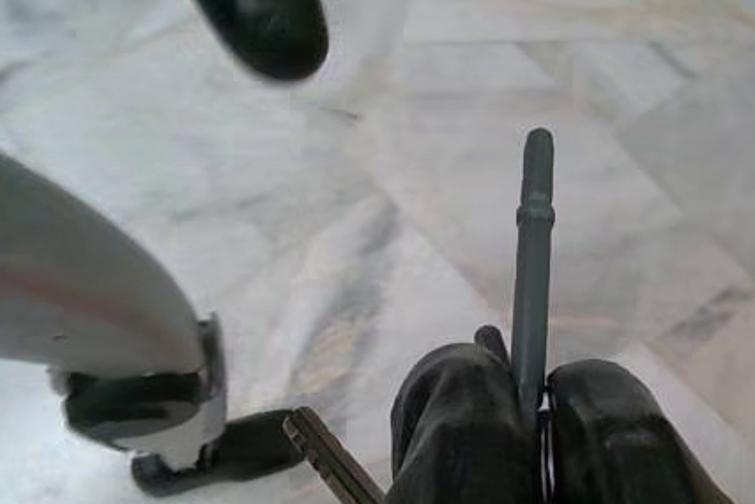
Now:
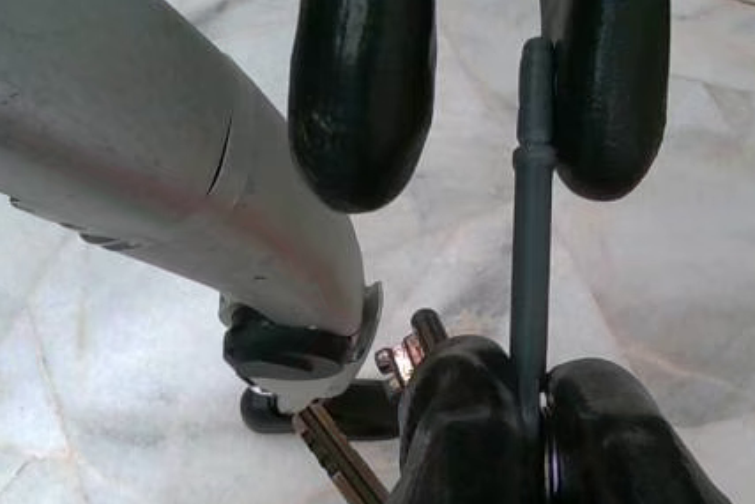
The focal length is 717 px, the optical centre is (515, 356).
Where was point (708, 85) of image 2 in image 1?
[519, 43]
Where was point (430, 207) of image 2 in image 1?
[276, 229]
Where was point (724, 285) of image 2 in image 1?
[582, 230]
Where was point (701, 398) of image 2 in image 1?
[585, 341]
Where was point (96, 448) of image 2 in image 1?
out of view
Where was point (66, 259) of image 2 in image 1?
out of view
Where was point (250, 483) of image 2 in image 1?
out of view
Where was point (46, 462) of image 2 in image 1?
out of view
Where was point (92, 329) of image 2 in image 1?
out of view
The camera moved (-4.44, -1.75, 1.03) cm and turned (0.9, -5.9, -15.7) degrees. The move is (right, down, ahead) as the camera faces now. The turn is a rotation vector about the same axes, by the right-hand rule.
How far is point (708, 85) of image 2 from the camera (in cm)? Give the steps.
Match in image 1: (519, 43)
Lens distortion: small
Without the rotation = (519, 43) rotated by (-0.9, 5.9, 15.7) degrees = (676, 75)
Parallax in x = 676 - 708 = -32 px
Pixels from centre = 676 - 515 = 161 px
Depth = (focal length * move right - pixels from centre * move ahead) / parallax = (717 * (-4.44) - 161 * 1.03) / (-32) = (-3183.48 - 165.83) / (-32) = -3349.31 / (-32) = 104.7 cm
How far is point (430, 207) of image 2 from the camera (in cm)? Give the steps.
Match in image 1: (276, 229)
Lens distortion: small
Without the rotation = (276, 229) rotated by (-0.9, 5.9, 15.7) degrees = (395, 195)
Parallax in x = 395 - 430 = -35 px
Pixels from centre = 395 - 515 = -120 px
Depth = (focal length * move right - pixels from centre * move ahead) / parallax = (717 * (-4.44) - (-120) * 1.03) / (-35) = (-3183.48 - (-123.6)) / (-35) = -3059.88 / (-35) = 87.4 cm
